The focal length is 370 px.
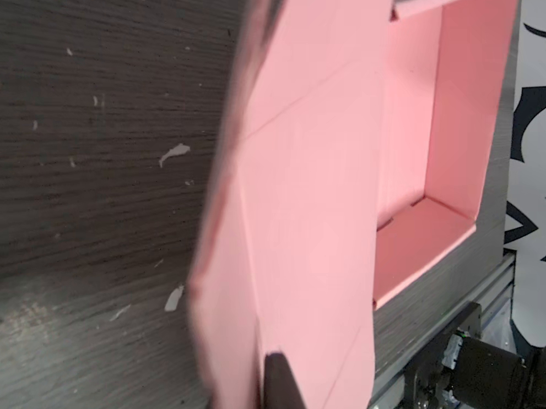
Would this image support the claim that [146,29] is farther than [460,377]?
No

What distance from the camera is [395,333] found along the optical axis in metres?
0.349

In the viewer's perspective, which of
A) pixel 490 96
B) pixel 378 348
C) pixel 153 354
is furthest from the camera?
pixel 378 348

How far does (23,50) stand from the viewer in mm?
107

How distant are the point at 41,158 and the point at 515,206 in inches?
28.12

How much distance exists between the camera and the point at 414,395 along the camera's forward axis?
0.369 metres

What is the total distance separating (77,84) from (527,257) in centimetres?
72.6

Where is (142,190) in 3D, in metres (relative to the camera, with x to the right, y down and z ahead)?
(-0.053, -0.006, 0.145)

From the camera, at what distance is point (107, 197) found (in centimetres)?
13.5

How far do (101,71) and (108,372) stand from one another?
10.8cm

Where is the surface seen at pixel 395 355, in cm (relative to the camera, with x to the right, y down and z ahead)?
(10.7, 12.4, 35.4)

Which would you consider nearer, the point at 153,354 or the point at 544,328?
the point at 153,354

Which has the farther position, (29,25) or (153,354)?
(153,354)

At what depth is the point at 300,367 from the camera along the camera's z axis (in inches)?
6.05

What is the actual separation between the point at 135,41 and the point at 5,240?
79 millimetres

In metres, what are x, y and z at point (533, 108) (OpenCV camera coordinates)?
(0.411, -0.147, 0.609)

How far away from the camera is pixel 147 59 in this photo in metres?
0.138

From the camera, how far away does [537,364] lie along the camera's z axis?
1.229 feet

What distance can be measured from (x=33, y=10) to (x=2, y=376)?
0.362 feet

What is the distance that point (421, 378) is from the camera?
1.235 ft

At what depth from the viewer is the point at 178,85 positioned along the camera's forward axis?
0.149 metres

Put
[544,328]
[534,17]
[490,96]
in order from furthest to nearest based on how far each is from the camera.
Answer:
[544,328]
[534,17]
[490,96]

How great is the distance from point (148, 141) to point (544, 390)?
1.274ft
